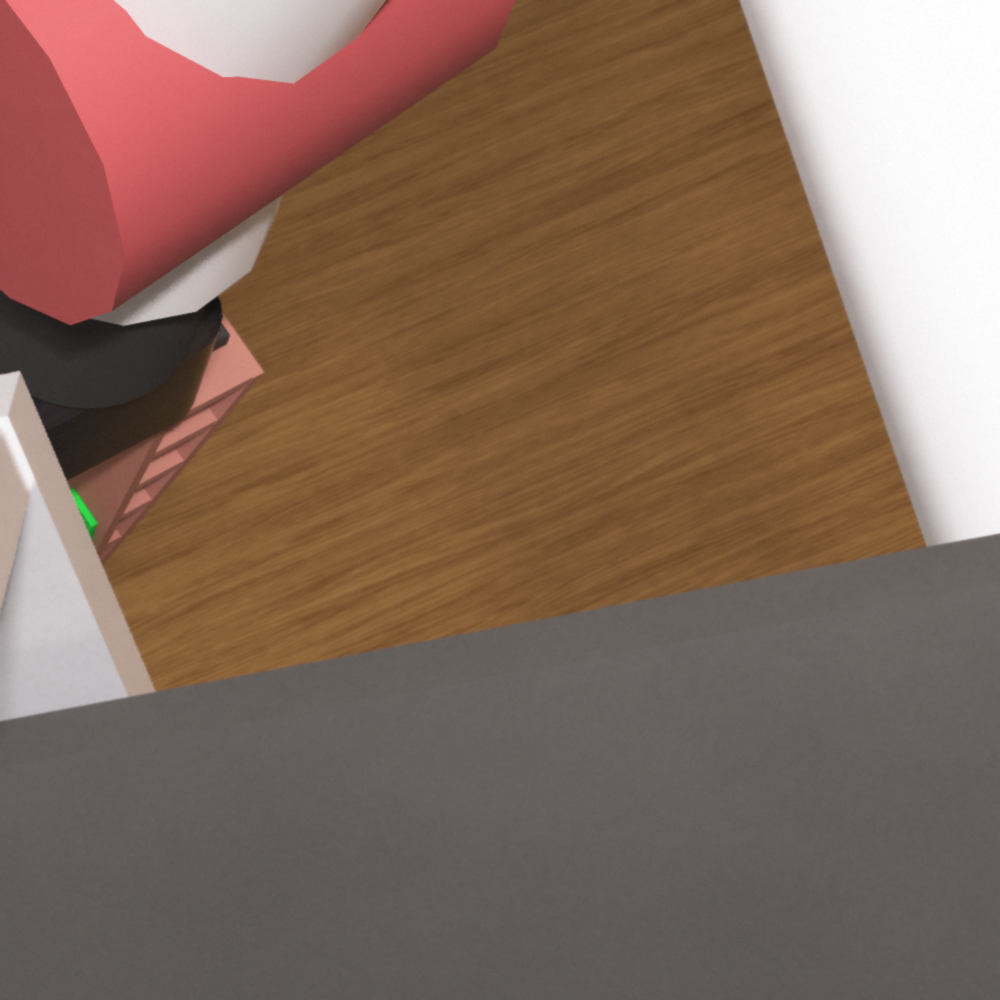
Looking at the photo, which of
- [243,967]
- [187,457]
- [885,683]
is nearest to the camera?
[885,683]

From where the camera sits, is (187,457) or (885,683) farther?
(187,457)

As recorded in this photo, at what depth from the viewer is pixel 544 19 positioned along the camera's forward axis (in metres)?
2.908

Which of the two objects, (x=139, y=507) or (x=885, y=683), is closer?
(x=885, y=683)

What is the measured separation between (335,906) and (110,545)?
465mm

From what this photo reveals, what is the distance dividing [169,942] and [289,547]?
1.974m

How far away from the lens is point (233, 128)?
49.6 cm

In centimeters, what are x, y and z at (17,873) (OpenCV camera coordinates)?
(-5.2, 4.1, 31.9)

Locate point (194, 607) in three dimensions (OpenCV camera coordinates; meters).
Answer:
(-0.235, 0.083, 2.263)

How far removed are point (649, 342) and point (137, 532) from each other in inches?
17.42

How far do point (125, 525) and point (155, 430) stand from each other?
100 mm

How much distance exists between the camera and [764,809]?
1.022 ft

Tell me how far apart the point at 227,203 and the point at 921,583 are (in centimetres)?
23.9

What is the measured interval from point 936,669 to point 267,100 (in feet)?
0.762

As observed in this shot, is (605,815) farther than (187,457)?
No

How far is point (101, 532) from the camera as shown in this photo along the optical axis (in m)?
0.763

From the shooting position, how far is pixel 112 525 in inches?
29.81

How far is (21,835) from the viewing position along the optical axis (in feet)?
1.036

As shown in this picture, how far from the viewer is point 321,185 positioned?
9.028 ft

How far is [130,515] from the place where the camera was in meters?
0.769

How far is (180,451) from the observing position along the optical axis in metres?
0.740

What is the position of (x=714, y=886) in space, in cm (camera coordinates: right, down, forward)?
(2.3, 4.2, 31.8)

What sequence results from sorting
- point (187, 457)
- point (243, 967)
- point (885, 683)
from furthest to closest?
point (187, 457) → point (243, 967) → point (885, 683)
